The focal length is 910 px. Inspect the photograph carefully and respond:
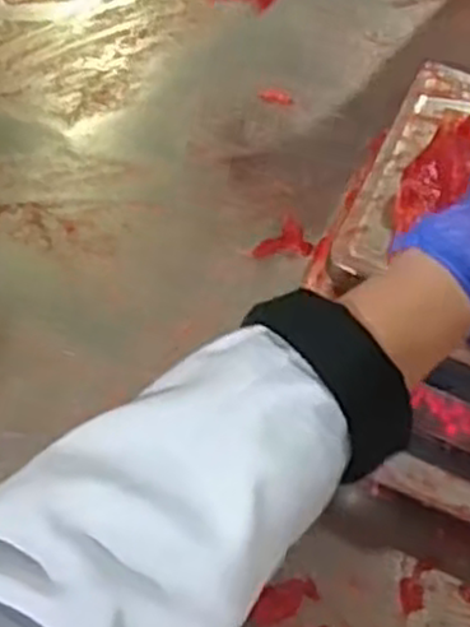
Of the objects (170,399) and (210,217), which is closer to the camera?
(170,399)

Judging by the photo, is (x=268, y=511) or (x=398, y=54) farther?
(x=398, y=54)

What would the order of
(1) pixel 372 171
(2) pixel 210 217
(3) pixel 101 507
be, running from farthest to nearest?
1. (2) pixel 210 217
2. (1) pixel 372 171
3. (3) pixel 101 507

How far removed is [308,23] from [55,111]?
23.5 cm

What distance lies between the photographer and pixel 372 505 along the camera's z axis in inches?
23.92

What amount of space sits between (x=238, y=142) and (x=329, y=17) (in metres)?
0.152

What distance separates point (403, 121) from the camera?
566mm

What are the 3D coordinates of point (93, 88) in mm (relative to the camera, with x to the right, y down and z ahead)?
(-121, -193, 770)

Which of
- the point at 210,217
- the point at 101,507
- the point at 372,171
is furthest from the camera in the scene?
the point at 210,217

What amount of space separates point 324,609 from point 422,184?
271 mm

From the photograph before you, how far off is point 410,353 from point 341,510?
263 mm

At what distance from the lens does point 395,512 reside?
0.606 metres

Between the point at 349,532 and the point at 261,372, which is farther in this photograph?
the point at 349,532

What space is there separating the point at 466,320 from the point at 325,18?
0.496 metres

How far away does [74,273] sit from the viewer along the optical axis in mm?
688

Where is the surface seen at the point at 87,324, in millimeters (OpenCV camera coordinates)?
(-107, 7, 663)

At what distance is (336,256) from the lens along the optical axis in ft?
1.716

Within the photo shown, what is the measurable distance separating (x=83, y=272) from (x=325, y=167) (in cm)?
21.1

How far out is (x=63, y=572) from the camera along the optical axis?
0.294 m

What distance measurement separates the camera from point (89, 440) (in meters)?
0.325

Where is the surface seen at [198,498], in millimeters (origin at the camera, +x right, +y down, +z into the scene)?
(-13, 64, 319)

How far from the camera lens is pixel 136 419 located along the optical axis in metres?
0.328

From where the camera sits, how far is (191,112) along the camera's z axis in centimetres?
76.1
